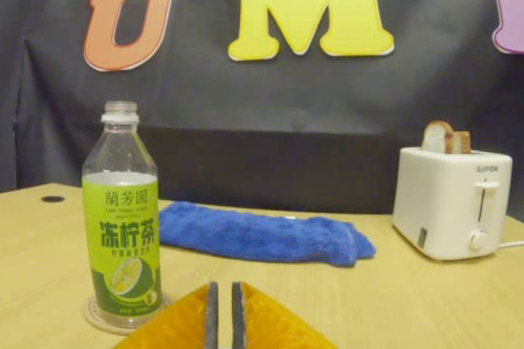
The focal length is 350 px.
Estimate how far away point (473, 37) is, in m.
0.490
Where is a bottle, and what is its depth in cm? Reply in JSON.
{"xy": [118, 175], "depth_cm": 25.5}
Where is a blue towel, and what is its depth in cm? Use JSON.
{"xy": [225, 233], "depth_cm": 53.8}
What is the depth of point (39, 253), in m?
0.442
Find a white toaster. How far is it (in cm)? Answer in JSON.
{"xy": [450, 210], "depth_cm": 38.2}
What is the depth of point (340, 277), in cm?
40.1
